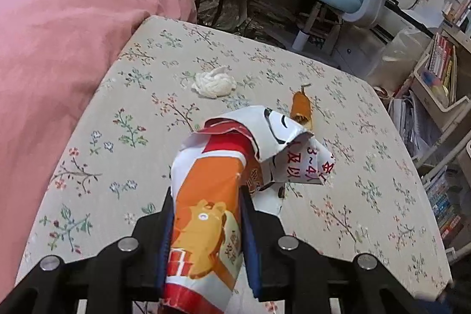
### How wide is the crumpled white tissue at (x=213, y=82), for grasping purposes in cm? A rough figure will do. Don't use digits.
Four centimetres

### Say which is nearer to the lens: the crumpled orange-and-white snack wrapper at (x=208, y=220) or the orange peel-like scrap at (x=302, y=108).
The crumpled orange-and-white snack wrapper

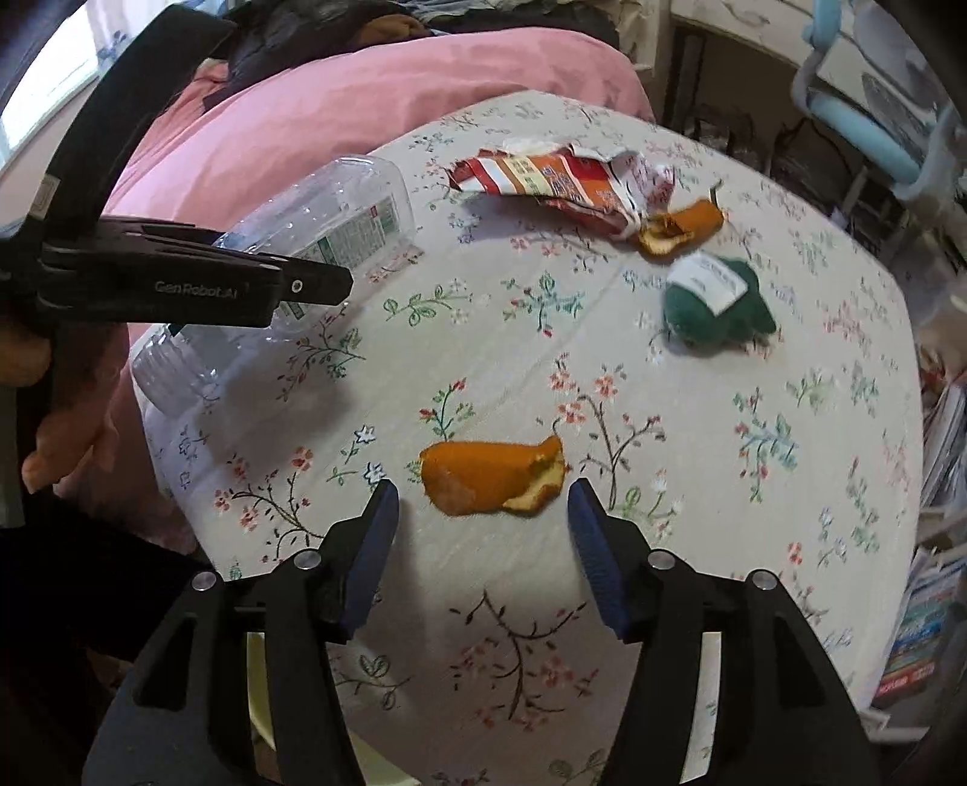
### Say which is nearer to the lens: the orange peel at (x=492, y=476) or the green crumpled pack at (x=712, y=302).
The orange peel

